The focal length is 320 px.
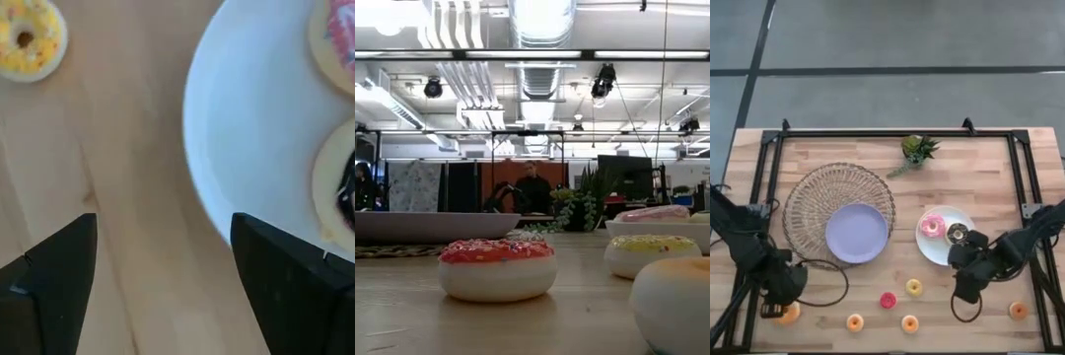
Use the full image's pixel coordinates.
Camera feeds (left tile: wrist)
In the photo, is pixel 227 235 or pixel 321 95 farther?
pixel 321 95

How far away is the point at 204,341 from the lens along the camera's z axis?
0.188 metres

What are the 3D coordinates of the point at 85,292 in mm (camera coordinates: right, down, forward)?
(-26, 32, 87)

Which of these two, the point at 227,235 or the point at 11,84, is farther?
the point at 11,84

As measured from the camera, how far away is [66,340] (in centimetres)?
7.2

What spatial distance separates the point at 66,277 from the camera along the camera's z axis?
0.231 feet

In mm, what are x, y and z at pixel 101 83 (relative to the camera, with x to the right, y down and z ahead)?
(-45, -55, 184)

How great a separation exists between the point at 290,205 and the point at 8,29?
0.604 ft

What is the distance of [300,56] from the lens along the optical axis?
184 millimetres

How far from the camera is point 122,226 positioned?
185 millimetres

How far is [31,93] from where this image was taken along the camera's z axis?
0.182m

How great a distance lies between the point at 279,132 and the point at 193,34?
74 millimetres

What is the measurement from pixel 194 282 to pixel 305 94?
123 mm

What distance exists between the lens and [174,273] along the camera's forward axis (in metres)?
0.187

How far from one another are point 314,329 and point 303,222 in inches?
4.73

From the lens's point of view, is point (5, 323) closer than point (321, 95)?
Yes

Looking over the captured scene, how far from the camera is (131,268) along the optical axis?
186 mm
